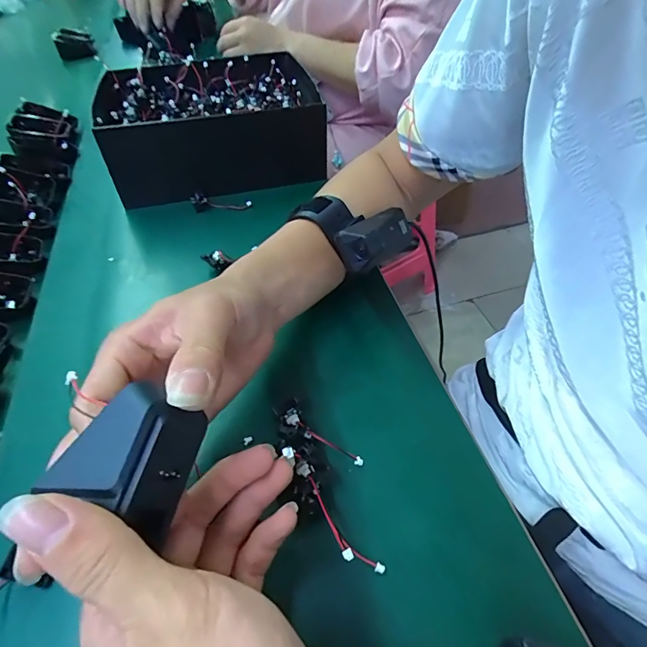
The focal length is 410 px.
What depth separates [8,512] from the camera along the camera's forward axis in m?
0.122

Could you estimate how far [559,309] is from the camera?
0.880 feet

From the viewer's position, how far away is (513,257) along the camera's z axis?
4.752 ft

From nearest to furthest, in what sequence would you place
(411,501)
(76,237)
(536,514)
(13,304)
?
1. (411,501)
2. (536,514)
3. (13,304)
4. (76,237)

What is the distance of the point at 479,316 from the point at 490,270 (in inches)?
7.86

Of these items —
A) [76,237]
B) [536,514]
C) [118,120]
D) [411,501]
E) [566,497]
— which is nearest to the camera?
[411,501]

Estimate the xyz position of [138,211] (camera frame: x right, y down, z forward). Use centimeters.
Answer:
(-20.5, -12.4, 45.3)

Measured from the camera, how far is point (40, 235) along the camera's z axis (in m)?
0.420

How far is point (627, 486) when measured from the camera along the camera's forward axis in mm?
271

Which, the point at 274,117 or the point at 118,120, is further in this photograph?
the point at 118,120

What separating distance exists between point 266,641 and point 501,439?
0.294 meters

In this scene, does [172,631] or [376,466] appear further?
[376,466]

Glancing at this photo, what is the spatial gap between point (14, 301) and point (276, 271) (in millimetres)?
263

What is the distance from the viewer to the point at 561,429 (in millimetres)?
296

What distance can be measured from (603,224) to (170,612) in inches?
10.54

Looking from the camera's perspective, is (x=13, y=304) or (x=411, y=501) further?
(x=13, y=304)

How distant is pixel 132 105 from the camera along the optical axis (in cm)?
47.7

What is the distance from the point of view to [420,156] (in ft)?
1.037

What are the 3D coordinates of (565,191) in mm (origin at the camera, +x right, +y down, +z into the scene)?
(137, -75, 231)

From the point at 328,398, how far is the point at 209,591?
17.2cm

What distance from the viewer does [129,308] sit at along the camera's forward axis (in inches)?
13.88

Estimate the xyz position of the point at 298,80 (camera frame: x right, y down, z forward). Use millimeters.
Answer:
(-31, -304, 512)

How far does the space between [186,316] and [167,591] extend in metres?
0.115
